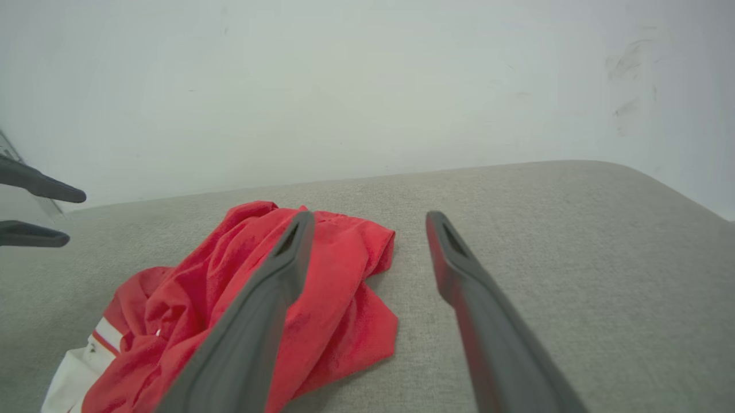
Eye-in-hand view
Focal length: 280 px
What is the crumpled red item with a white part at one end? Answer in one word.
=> Clothing
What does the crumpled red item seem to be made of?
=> It seems to be made of a soft, thin fabric.
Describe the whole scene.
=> A crumpled red garment with some white on it lies on a flat grey surface. Two dark gripper fingers reach in from the bottom, and two more dark tips show at the left edge. Behind the surface is a plain pale wall with a few smudges on the right.
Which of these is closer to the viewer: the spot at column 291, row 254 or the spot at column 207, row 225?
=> The spot at column 291, row 254.
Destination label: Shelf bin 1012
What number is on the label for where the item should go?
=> The destination label gives the number 1012.
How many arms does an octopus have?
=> An octopus has eight arms.
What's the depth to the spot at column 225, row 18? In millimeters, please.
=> ~492 millimeters.
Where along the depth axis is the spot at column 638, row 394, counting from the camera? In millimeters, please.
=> ~152 millimeters.
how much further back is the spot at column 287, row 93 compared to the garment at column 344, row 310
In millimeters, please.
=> ~375 millimeters.
